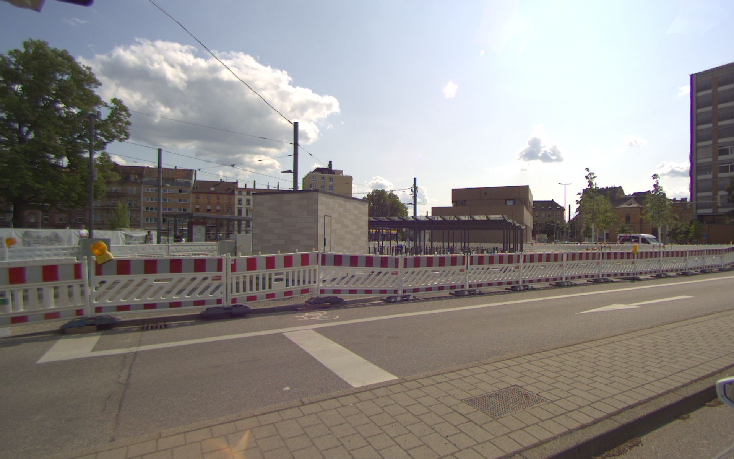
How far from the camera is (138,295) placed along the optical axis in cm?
984

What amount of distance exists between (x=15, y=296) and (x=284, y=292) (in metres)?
6.76

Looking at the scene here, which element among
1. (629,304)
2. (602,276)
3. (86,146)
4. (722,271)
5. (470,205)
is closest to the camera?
(629,304)

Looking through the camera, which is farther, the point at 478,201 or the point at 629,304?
the point at 478,201

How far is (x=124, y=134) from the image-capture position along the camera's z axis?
4569cm

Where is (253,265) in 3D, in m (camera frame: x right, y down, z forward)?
(-2.36, 0.64, 7.66)

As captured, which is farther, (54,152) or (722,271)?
(54,152)

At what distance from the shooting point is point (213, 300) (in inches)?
284

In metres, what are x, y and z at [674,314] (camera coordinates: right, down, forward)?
(5.61, 1.46, 6.92)

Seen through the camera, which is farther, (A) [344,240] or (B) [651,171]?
(B) [651,171]

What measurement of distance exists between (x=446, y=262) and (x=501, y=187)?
3860 centimetres

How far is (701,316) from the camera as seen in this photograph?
20.6 ft

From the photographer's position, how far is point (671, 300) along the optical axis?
28.2 feet

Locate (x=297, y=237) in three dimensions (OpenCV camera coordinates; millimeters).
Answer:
(-2349, 163, 12216)

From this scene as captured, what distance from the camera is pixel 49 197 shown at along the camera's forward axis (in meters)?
39.4

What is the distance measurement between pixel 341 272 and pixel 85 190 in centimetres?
798

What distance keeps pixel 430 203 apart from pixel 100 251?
32551 mm

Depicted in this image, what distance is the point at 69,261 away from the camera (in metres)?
6.13

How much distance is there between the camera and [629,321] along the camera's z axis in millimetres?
6437

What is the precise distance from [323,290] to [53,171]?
42.5 meters

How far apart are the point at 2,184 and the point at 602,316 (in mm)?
55250

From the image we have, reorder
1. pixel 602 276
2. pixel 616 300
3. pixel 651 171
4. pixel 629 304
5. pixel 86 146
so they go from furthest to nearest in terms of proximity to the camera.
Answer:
pixel 651 171, pixel 602 276, pixel 86 146, pixel 616 300, pixel 629 304

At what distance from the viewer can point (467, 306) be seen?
808 cm
